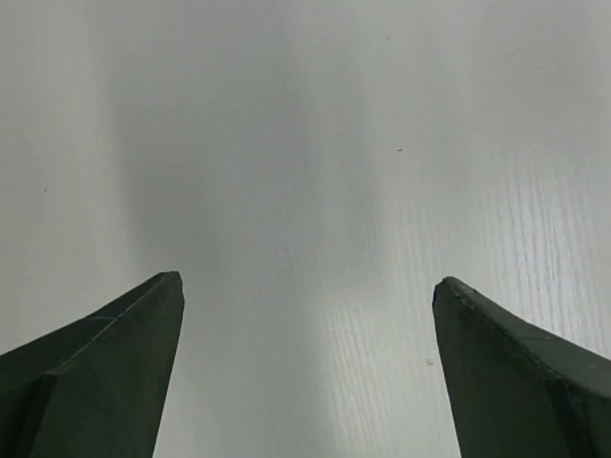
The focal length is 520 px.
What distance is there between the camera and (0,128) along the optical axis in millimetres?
289

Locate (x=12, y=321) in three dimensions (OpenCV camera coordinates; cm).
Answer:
(-16.7, 5.2, 29.4)

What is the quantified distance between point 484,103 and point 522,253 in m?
0.09

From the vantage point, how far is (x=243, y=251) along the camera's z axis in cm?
29.3

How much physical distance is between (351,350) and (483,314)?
192 millimetres

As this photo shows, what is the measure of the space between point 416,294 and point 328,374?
0.07 metres

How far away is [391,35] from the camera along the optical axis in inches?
11.36

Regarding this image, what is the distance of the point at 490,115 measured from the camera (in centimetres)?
29.1

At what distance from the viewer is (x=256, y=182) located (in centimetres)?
29.1

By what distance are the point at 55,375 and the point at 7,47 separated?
275 mm

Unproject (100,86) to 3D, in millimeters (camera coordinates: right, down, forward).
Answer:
(-115, -80, 288)

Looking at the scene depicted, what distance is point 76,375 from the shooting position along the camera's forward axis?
0.08 metres

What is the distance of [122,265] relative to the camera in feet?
0.96

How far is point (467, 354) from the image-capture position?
0.12 meters

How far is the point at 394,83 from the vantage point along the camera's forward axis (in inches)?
11.41

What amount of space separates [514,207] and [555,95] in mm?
67

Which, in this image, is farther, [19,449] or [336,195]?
[336,195]

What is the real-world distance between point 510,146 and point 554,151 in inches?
0.99

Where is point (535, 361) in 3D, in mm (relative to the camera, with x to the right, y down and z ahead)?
(38, 22, 86)

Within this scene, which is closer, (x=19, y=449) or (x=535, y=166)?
(x=19, y=449)
